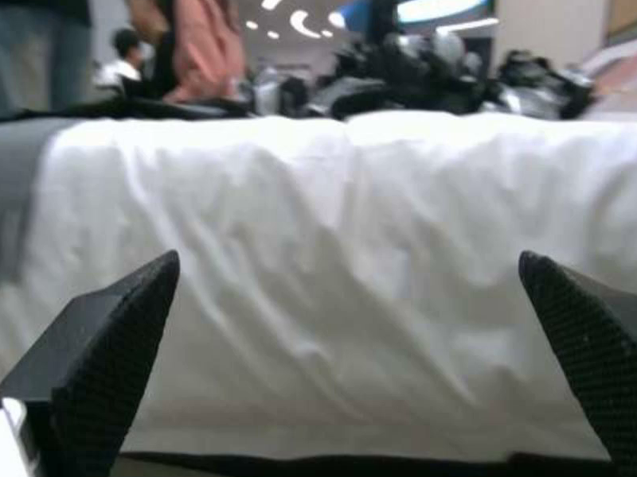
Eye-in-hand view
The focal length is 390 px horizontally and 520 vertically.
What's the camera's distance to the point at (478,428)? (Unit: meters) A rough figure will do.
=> 0.40 meters.
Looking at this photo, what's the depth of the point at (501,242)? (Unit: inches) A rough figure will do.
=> 15 inches.
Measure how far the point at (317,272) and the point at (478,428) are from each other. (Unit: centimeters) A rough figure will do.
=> 21 centimeters.
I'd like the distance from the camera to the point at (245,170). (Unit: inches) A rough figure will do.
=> 17 inches.
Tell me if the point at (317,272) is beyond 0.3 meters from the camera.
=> Yes.
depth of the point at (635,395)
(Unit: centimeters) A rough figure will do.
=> 8 centimeters.
